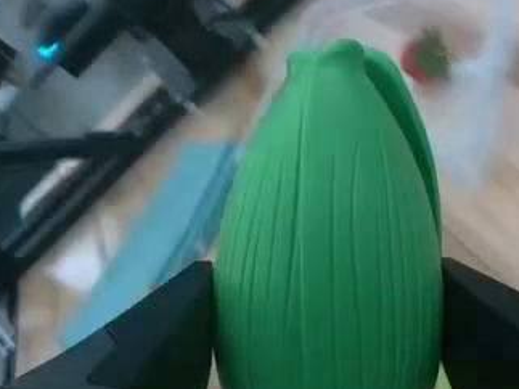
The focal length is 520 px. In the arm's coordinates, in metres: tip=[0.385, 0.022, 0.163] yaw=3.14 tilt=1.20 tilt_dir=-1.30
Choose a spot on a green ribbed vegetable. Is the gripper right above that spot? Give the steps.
Green ribbed vegetable: pixel (326, 266)
Spot straight below the gripper: (325, 278)
Error right in the image: about 0.012 m
Error up in the image: about -0.014 m, after correcting for the viewing angle (in raw pixels, the point is above the landing spot)
Image right, in the arm's axes = (cos(yaw), sin(yaw)) = (cos(3.14), sin(3.14)) = (-1.000, 0.002)
Image up, in the arm's axes = (-sin(yaw), cos(yaw)) = (-0.002, -1.000)
Move = error right * image right + error up * image up = 0.012 * (-1.000, 0.002) + (-0.014) * (-0.002, -1.000) = (-0.012, 0.014) m
Target = tip + move = (0.385, 0.022) + (-0.012, 0.014) = (0.373, 0.036) m
Length of the move = sqrt((-0.012)^2 + 0.014^2) = 0.018 m
Lined up (within 0.02 m)? 0.018 < 0.02, so yes
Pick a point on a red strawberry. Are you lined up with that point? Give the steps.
Red strawberry: pixel (426, 57)
Spot straight below the gripper: (325, 278)
Error right in the image: about 0.015 m
Error up in the image: about 0.257 m
Image right, in the arm's axes = (cos(yaw), sin(yaw)) = (cos(3.14), sin(3.14)) = (-1.000, 0.002)
Image up, in the arm's axes = (-sin(yaw), cos(yaw)) = (-0.002, -1.000)
Move = error right * image right + error up * image up = 0.015 * (-1.000, 0.002) + 0.257 * (-0.002, -1.000) = (-0.016, -0.257) m
Target = tip + move = (0.385, 0.022) + (-0.016, -0.257) = (0.369, -0.235) m
Length of the move = sqrt((-0.016)^2 + (-0.257)^2) = 0.257 m
Lined up (within 0.02 m)? 0.257 >= 0.02, so no
